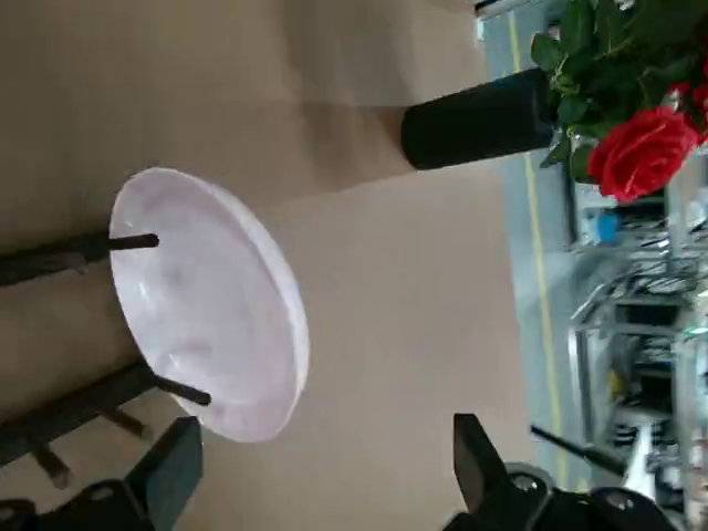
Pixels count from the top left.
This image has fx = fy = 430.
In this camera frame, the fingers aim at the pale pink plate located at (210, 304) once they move up.
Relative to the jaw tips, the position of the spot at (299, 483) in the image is lower.
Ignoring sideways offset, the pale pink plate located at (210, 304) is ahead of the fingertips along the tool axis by 13.9 centimetres.
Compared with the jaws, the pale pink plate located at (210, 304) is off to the left.
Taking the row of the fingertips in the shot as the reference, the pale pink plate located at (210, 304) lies above it.
